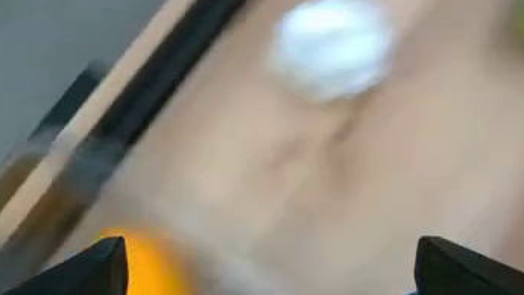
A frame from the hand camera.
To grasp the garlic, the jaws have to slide right.
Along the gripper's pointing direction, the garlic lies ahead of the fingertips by seventeen centimetres.
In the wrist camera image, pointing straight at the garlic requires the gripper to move up.
